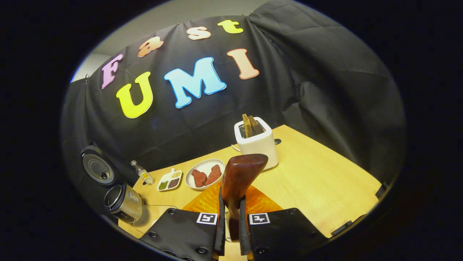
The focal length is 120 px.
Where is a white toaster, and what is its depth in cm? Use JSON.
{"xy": [259, 143], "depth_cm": 34.1}
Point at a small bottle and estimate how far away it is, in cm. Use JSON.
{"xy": [142, 172], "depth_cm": 48.1}
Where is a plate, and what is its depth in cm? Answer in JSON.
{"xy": [204, 165], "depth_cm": 55.7}
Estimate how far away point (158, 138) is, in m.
0.70
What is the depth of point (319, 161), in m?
0.32
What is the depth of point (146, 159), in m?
0.70
